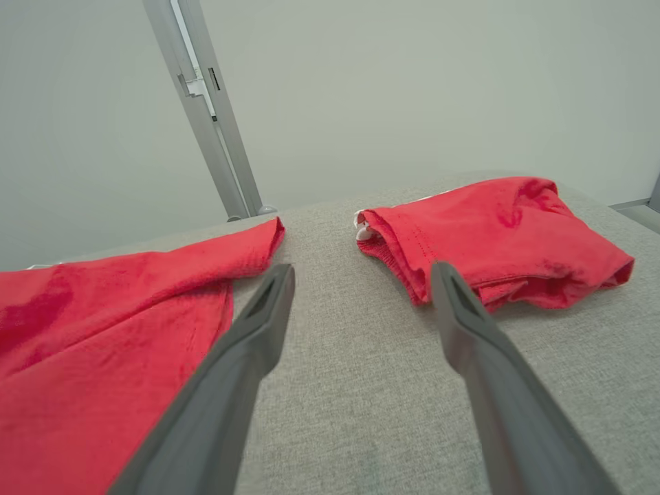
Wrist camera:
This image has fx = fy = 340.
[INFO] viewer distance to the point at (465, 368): 7.8 centimetres
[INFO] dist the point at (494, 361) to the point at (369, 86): 62.0 centimetres
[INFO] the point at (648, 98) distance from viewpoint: 65.9 centimetres
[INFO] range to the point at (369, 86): 60.3 centimetres
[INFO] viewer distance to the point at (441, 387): 18.0 centimetres
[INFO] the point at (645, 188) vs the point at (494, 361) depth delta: 71.4 centimetres
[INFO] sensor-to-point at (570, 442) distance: 5.5 centimetres
